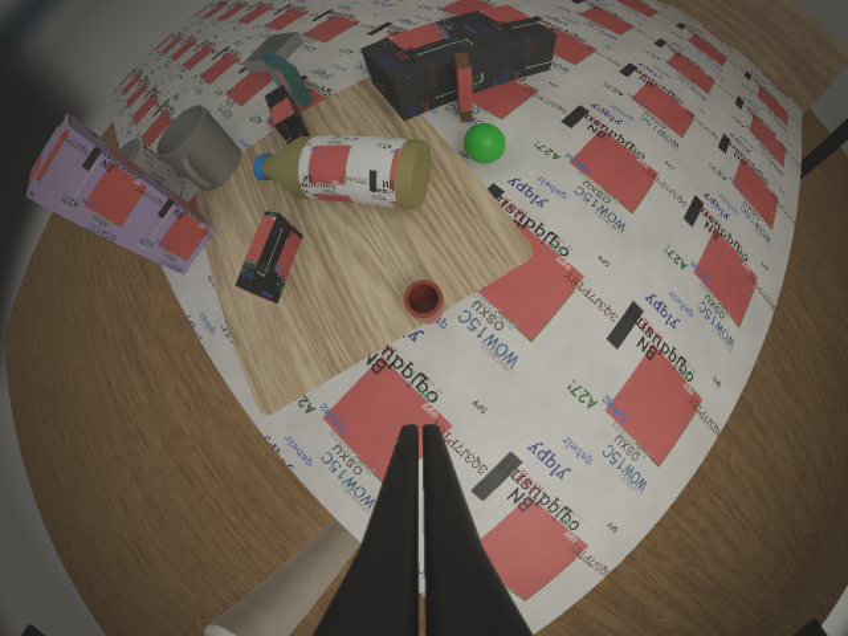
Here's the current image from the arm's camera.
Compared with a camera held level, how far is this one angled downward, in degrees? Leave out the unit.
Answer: 76
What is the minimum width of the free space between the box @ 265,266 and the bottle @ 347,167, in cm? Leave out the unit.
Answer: 3.1
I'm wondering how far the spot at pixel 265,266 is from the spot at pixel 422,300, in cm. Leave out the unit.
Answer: 14.6
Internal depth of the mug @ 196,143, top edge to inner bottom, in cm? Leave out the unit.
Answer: 8.8
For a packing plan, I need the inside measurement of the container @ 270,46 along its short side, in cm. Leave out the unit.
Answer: 6.4
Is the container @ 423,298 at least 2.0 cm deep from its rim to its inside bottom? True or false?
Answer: True.
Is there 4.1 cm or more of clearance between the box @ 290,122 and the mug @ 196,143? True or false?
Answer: True.
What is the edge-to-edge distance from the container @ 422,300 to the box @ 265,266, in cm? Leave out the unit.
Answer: 13.2
